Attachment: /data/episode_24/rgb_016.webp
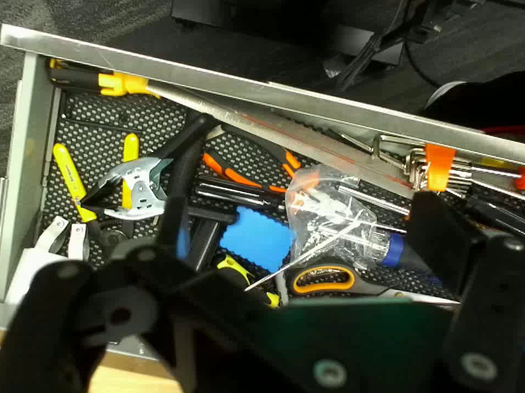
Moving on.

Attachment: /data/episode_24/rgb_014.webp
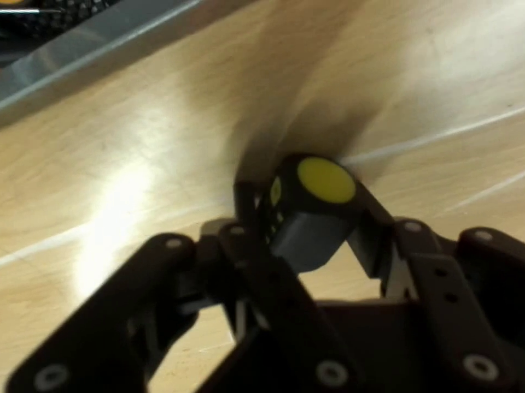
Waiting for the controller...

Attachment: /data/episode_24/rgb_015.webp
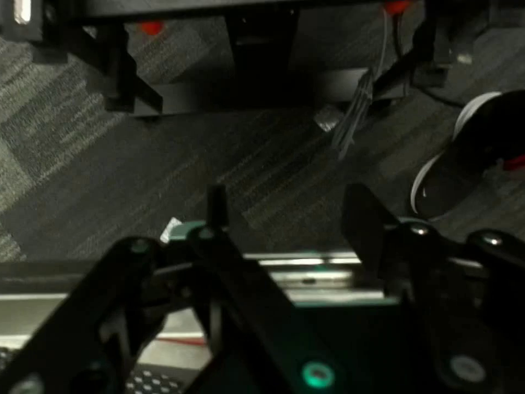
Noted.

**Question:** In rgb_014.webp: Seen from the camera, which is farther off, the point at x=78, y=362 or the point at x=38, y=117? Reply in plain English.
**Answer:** I think the point at x=38, y=117.

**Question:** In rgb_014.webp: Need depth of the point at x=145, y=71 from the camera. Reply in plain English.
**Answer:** Looks like 13.2 centimetres.

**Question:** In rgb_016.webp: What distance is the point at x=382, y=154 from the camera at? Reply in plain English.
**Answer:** Maybe 41.4 centimetres.

